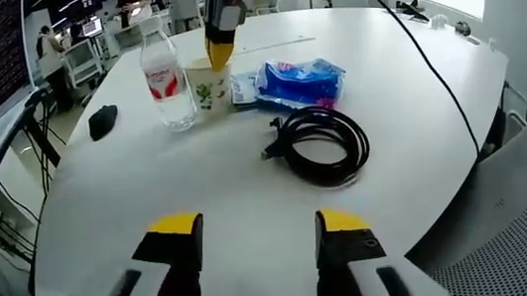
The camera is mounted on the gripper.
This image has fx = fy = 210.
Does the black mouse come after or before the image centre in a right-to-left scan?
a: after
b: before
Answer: a
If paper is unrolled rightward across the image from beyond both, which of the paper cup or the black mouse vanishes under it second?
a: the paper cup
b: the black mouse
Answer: a
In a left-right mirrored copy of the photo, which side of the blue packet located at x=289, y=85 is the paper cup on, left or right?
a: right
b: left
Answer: a
